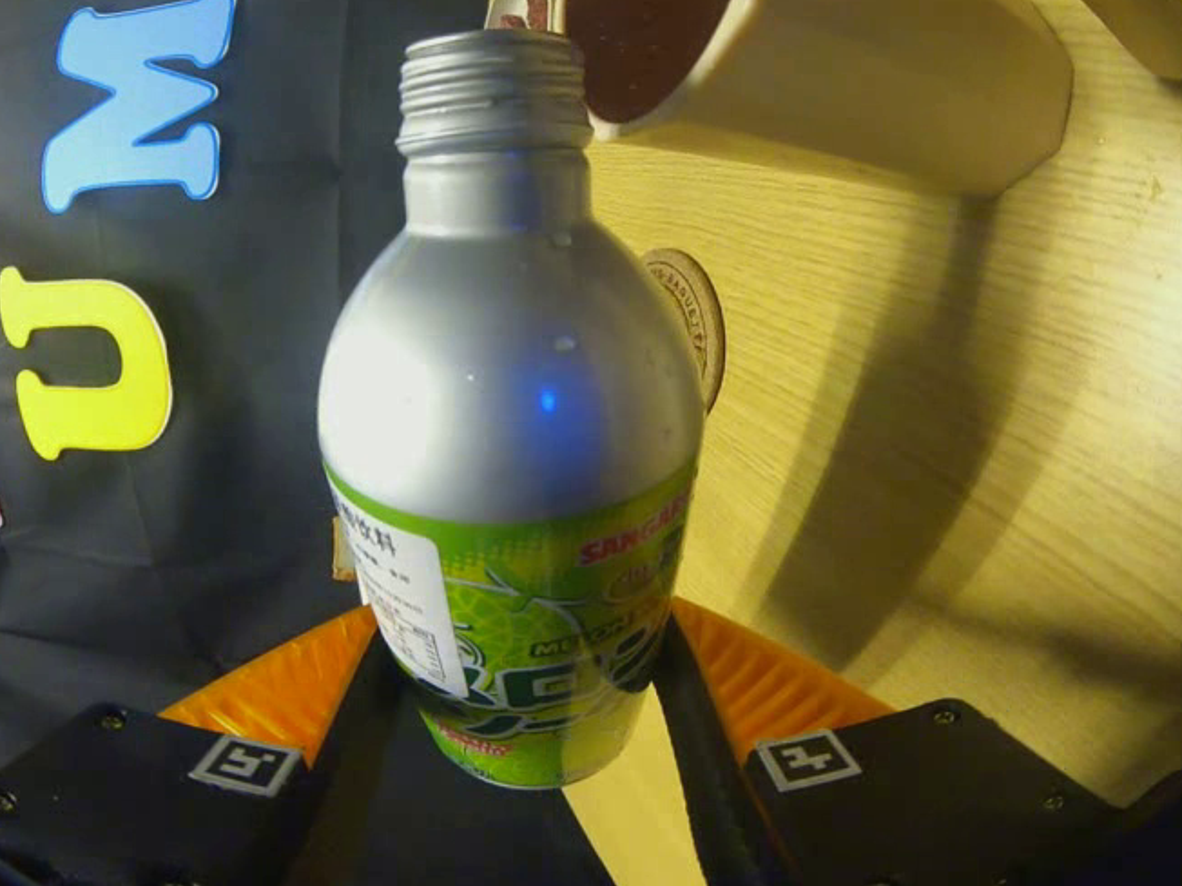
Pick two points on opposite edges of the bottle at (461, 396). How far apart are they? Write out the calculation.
True size ≈ 5.9 cm
Opposite edges: (323, 372), (700, 440)
Size in pixels = √((700 − 323)² + (440 − 372)²) = 383 px
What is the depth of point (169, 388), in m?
0.723
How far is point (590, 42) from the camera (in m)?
0.118
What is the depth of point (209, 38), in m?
0.590
